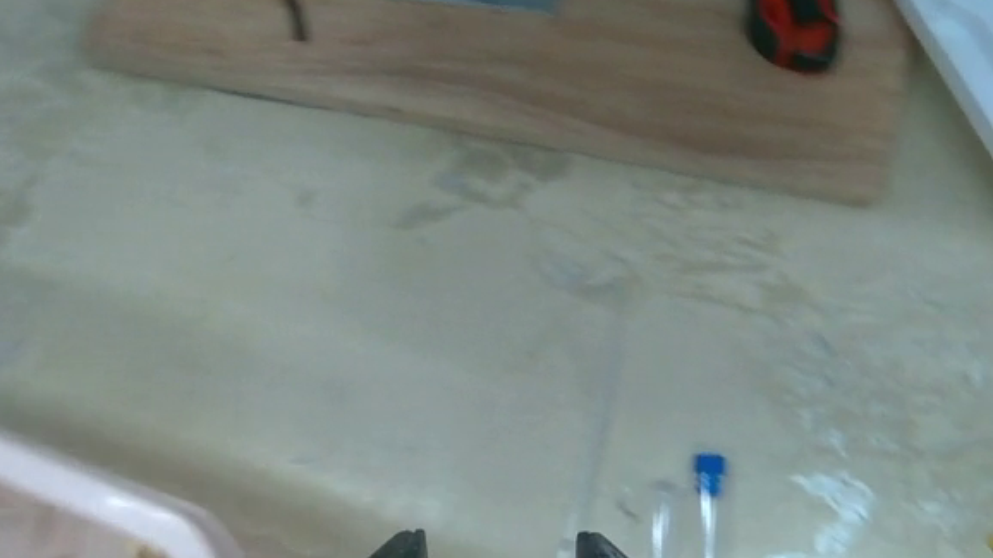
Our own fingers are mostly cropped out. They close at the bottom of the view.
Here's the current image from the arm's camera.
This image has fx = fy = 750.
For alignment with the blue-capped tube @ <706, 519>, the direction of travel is right.
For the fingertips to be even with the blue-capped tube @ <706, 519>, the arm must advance 107 millimetres.
